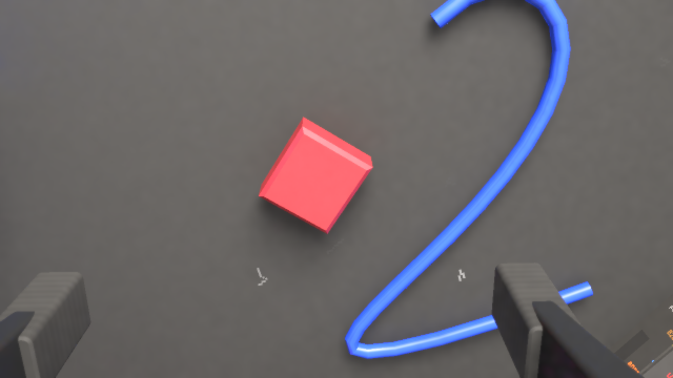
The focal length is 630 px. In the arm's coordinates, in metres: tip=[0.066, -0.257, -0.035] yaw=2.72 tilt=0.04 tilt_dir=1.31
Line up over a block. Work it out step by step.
Block: at (315, 175)
Spot straight below the gripper: (300, 187)
Gap right in the image ≈ 0.005 m
Gap up in the image ≈ 0.004 m
Image right, in the arm's axes = (cos(yaw), sin(yaw)) = (cos(2.72), sin(2.72)) = (-0.912, 0.409)
Image up, in the arm's axes = (-sin(yaw), cos(yaw)) = (-0.409, -0.912)
Move = gap right × image right + gap up × image up = 0.005 × (-0.912, 0.409) + 0.004 × (-0.409, -0.912) = (-0.006, -0.002) m
Target = tip + move = (0.066, -0.257) + (-0.006, -0.002) = (0.060, -0.259) m
Distance to move = √((-0.006)² + (-0.002)²) = 0.006 m
Already lined up (within 0.02 m)? 0.006 < 0.02, so yes
